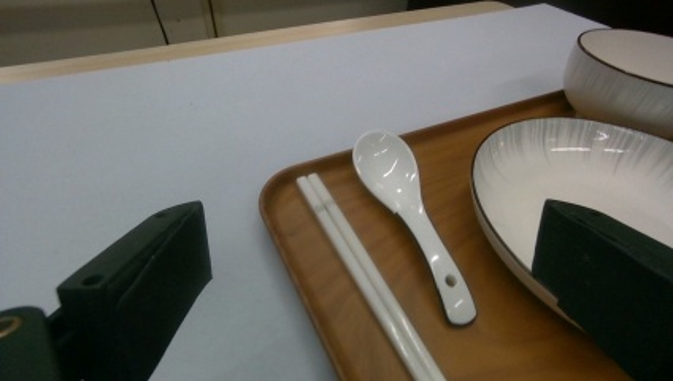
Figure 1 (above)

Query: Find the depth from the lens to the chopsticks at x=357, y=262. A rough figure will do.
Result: 188 mm
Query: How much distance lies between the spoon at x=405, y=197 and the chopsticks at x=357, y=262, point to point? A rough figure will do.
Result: 55 mm
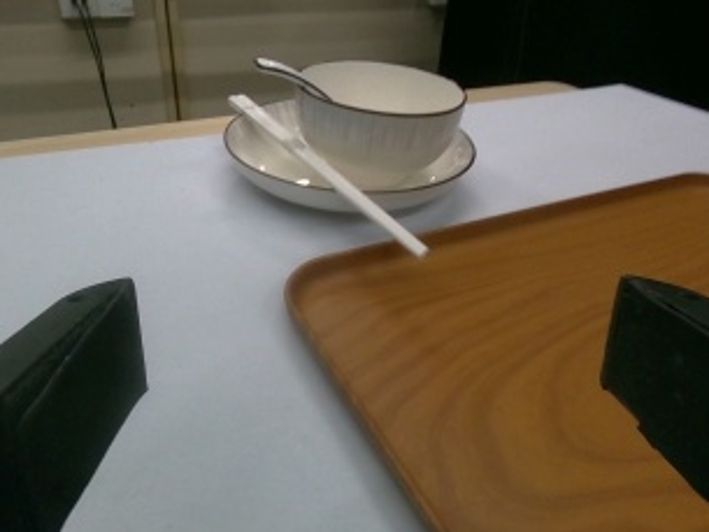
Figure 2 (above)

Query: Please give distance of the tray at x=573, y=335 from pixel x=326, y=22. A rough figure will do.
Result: 1588 mm
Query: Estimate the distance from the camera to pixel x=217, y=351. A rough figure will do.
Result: 223 mm
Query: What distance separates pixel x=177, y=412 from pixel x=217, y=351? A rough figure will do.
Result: 35 mm
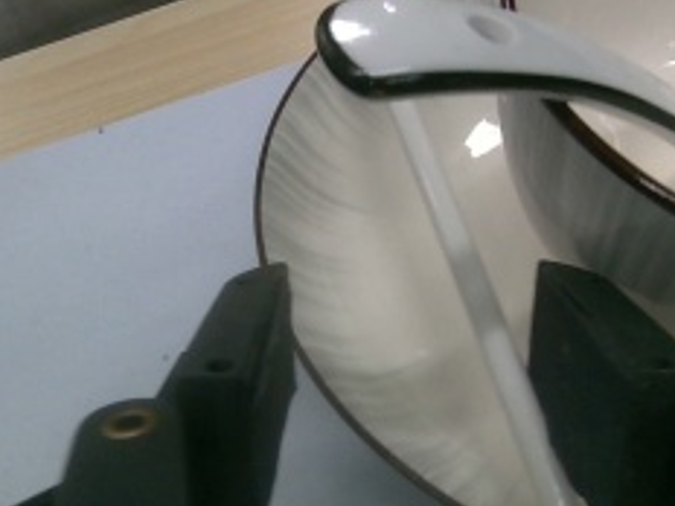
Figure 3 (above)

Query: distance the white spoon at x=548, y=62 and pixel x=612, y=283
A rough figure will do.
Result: 30 mm
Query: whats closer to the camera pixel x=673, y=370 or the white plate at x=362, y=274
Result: pixel x=673, y=370
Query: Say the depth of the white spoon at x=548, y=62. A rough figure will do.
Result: 81 mm
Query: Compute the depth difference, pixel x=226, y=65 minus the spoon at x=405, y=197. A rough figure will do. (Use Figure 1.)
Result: 140 mm
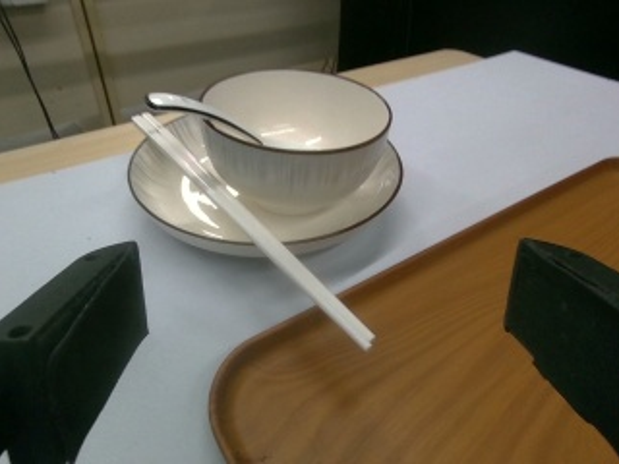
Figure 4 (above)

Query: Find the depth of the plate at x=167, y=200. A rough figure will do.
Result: 278 mm
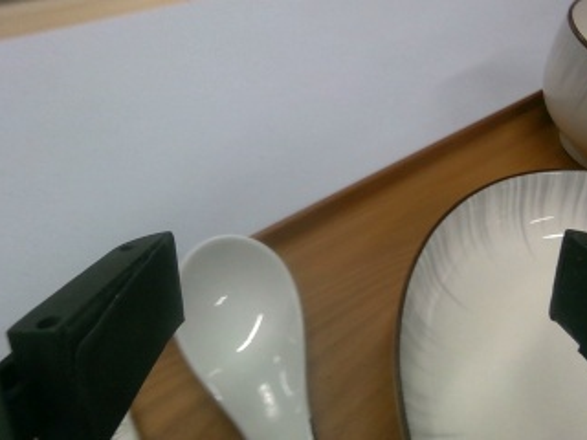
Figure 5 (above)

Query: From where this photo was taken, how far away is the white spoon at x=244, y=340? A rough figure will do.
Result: 135 mm
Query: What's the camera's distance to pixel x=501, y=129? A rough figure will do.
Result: 224 mm
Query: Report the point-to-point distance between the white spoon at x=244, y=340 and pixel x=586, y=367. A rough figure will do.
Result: 126 mm
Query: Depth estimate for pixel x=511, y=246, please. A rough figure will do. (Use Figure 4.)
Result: 268 mm
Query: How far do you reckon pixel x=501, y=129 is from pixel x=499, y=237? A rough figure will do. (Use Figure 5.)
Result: 97 mm
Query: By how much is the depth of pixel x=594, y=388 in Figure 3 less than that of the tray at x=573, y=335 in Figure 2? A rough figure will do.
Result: 179 mm
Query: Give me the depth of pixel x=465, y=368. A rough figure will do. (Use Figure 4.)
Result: 198 mm
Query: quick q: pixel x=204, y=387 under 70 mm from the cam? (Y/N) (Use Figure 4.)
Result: N
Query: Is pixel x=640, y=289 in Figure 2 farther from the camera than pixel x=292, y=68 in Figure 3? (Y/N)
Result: N
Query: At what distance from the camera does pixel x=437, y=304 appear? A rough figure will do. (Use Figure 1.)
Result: 177 mm
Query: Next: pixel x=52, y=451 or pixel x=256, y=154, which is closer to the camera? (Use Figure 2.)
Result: pixel x=52, y=451
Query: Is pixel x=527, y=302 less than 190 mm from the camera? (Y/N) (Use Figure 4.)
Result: Y
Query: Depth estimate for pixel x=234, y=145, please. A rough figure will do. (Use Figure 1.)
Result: 264 mm
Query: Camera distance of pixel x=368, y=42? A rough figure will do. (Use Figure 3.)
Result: 75 mm
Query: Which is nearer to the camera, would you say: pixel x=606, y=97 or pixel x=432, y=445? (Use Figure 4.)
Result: pixel x=432, y=445
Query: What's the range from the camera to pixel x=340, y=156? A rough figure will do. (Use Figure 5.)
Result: 213 mm
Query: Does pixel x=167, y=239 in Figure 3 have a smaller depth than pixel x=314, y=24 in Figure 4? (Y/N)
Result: Y
